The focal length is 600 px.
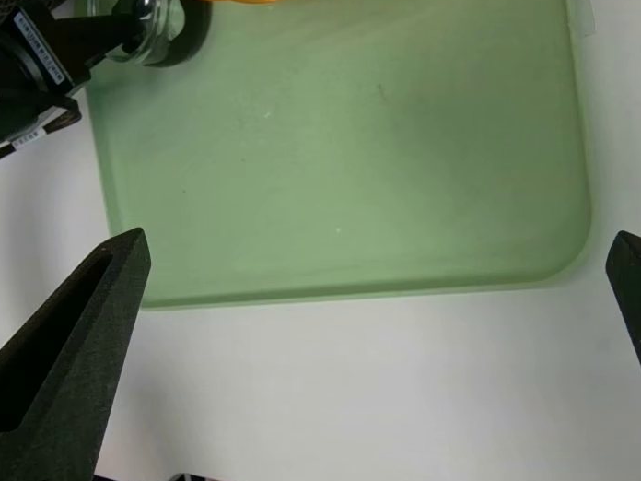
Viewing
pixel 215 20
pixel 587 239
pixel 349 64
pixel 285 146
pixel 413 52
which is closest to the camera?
pixel 587 239

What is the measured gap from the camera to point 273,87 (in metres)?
0.383

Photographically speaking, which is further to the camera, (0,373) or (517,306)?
(517,306)

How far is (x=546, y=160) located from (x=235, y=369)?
26.4 cm

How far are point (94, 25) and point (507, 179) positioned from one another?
255mm

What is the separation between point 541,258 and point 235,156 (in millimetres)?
216

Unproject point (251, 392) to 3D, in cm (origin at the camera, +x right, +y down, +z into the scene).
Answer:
(-5.0, 11.0, 42.8)

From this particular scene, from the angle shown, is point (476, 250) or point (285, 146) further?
point (285, 146)

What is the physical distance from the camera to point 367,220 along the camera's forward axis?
348 mm

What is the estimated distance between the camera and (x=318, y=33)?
35.8 cm

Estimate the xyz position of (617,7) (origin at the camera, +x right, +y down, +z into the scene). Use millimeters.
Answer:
(127, -99, 259)

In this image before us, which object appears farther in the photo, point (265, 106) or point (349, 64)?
point (265, 106)

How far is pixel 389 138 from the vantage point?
33.4cm

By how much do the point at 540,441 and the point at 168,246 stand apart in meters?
0.303

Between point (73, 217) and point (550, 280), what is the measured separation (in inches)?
17.19

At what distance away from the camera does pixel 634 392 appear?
26.7cm

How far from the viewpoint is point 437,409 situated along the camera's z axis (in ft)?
1.091

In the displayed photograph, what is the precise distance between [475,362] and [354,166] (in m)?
0.130

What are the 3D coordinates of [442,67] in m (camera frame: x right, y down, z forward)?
(0.062, -0.088, 0.310)

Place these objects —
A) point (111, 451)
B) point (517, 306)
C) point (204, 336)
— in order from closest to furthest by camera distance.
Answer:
point (517, 306), point (204, 336), point (111, 451)

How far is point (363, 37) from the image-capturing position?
13.33 inches

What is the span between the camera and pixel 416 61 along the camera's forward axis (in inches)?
12.57

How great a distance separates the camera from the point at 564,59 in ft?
0.896
